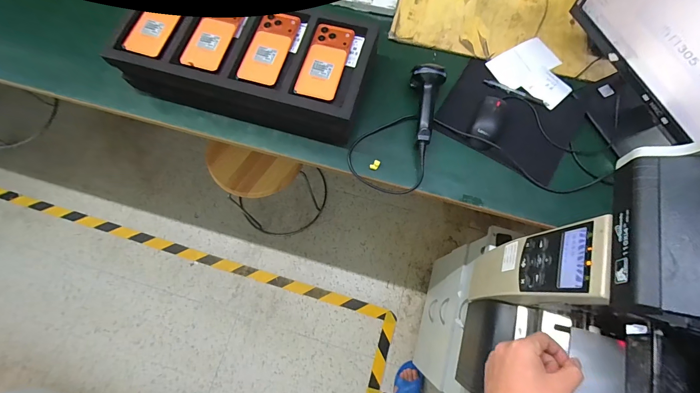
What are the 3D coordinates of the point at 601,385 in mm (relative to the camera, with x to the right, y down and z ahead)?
(306, 230, 390)

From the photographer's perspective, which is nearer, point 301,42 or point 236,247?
point 301,42

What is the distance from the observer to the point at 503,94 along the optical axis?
0.67m

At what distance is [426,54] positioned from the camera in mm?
709

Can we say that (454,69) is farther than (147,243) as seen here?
No

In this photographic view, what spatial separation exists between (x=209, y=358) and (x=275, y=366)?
0.25m

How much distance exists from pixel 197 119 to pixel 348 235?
0.81 meters

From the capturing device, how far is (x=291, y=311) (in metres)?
1.25

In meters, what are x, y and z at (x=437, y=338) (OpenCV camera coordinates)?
(0.252, 0.409, 0.923)

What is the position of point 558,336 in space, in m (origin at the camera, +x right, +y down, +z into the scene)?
(0.289, 0.195, 0.446)

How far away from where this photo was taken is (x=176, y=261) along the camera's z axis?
127.8 centimetres

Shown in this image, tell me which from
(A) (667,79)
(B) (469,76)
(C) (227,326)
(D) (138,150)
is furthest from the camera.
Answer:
(D) (138,150)

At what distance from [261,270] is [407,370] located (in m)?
0.67

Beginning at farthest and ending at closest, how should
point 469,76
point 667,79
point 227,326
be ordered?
point 227,326, point 469,76, point 667,79

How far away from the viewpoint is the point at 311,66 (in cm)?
59.9

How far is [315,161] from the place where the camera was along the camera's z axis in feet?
2.10

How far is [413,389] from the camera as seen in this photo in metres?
1.14

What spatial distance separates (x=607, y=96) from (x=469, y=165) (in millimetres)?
322

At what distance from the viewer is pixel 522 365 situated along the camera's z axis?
1.176 feet

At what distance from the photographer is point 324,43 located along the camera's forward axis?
2.017 feet

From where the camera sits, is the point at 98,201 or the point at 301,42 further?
the point at 98,201

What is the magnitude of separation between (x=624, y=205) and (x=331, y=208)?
3.634 feet

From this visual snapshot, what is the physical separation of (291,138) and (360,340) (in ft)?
2.92
